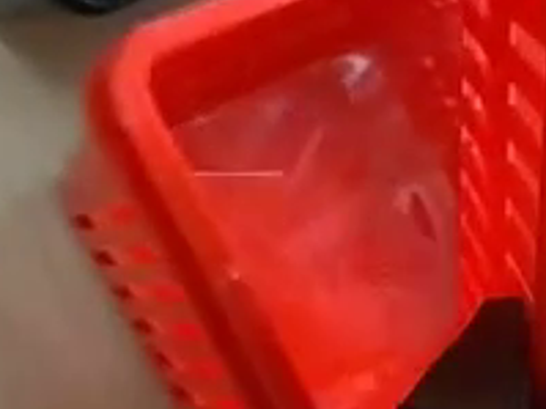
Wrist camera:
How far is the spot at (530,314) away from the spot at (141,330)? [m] 0.161 m
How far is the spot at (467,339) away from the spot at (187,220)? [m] 0.085 m
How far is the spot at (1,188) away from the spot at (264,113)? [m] 0.066 m
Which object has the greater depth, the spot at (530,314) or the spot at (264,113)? the spot at (264,113)
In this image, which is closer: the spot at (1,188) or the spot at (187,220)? the spot at (187,220)
